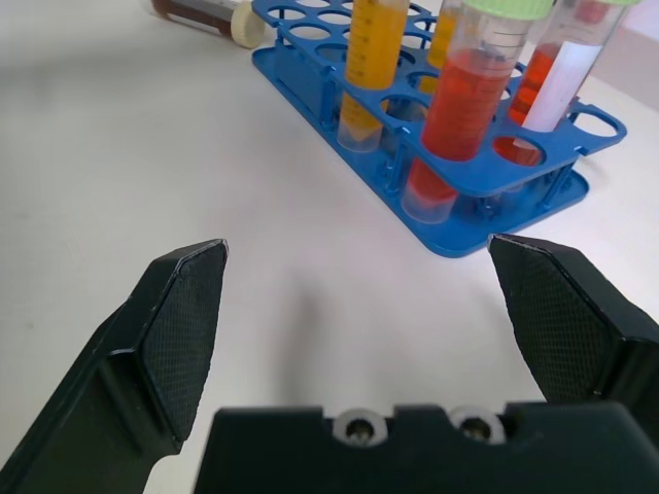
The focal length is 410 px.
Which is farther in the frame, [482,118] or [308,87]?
[308,87]

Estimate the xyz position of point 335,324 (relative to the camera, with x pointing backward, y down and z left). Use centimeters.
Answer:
(-17.2, 3.3, -0.4)

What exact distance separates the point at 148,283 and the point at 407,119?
0.618 feet

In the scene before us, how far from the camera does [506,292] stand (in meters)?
0.097

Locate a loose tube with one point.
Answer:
(198, 11)

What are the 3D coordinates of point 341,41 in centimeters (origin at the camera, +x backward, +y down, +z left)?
(-26.2, -13.2, -1.1)

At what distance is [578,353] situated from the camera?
0.227 ft

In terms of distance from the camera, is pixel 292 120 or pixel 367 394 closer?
pixel 367 394

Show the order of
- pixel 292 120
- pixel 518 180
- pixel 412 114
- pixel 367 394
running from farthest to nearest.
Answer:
pixel 292 120 > pixel 412 114 > pixel 518 180 > pixel 367 394

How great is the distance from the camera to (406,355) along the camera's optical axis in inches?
6.54

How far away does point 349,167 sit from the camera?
249 millimetres

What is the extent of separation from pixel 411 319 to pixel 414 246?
4.6 centimetres

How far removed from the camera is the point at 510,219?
225 millimetres

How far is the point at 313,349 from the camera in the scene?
16.3 cm

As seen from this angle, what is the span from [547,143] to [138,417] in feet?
0.717

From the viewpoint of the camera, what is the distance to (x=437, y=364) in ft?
0.540

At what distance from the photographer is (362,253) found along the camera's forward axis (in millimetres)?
202

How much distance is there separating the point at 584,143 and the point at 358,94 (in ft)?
0.399
